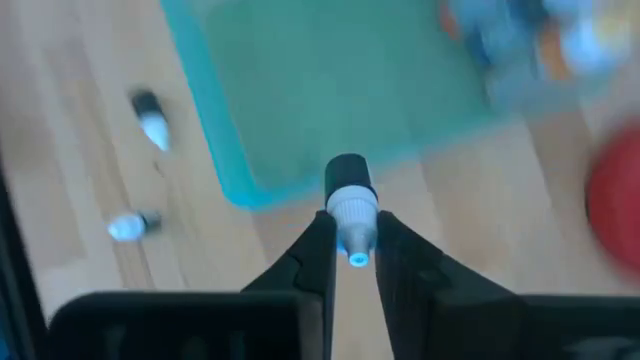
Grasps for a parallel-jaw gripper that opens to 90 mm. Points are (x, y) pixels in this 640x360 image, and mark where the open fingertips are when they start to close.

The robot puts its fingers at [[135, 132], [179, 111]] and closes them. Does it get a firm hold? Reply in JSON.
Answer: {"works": true}

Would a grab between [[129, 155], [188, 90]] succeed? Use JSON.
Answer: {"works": false, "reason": "blocked"}

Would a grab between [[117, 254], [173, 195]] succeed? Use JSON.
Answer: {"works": true}

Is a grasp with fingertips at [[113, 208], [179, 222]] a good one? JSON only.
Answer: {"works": true}

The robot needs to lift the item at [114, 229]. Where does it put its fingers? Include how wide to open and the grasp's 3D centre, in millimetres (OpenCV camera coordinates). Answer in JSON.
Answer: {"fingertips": [[141, 199], [147, 248]], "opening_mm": 38, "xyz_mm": [-135, 34, 250]}

